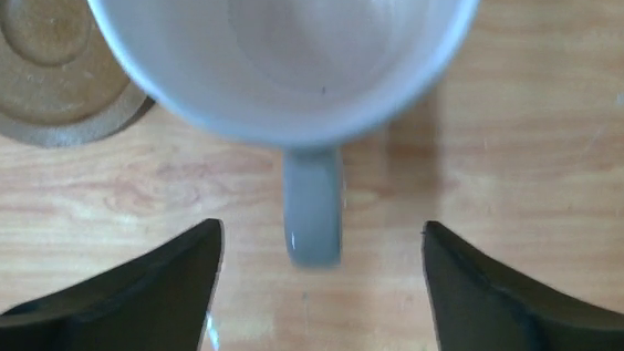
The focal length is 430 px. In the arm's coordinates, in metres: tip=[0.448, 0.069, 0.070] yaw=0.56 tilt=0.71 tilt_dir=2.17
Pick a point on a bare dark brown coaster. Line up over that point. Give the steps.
Bare dark brown coaster: at (61, 92)
Going straight down, the gripper lands at: (321, 232)
Error right in the image ≈ -0.116 m
Error up in the image ≈ 0.049 m
Image right, in the arm's axes = (cos(yaw), sin(yaw)) = (cos(0.56), sin(0.56)) = (0.847, 0.531)
Image up, in the arm's axes = (-sin(yaw), cos(yaw)) = (-0.531, 0.847)
Move = error right · image right + error up · image up = -0.116 · (0.847, 0.531) + 0.049 · (-0.531, 0.847) = (-0.124, -0.020) m
Target = tip + move = (0.448, 0.069) + (-0.124, -0.020) = (0.324, 0.049) m
Distance to move = √((-0.124)² + (-0.020)²) = 0.126 m
Already lined up (within 0.02 m)? 0.126 ≥ 0.02, so no
